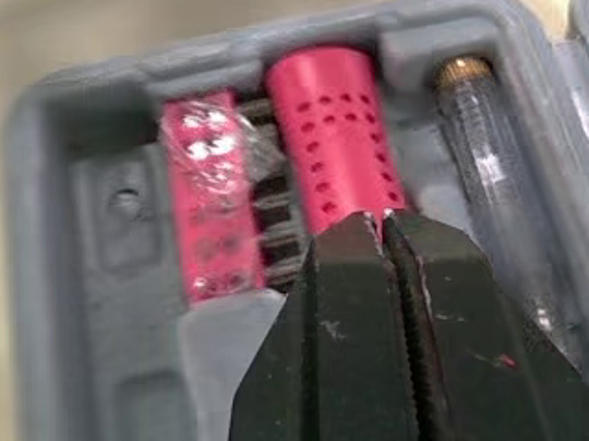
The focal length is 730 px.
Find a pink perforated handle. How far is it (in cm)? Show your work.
Pixel: (335, 130)
Edge pixels: (287, 147), (382, 123)
Apparent span = √((382 − 287)² + (147 − 123)²) = 98 px
Real span ≈ 2.1 cm
Distance from the camera = focal length × real span ÷ apparent span = 730 × 2.1 ÷ 98 = 15.6 cm
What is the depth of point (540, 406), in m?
0.061
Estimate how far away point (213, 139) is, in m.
0.158
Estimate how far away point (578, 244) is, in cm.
14.3
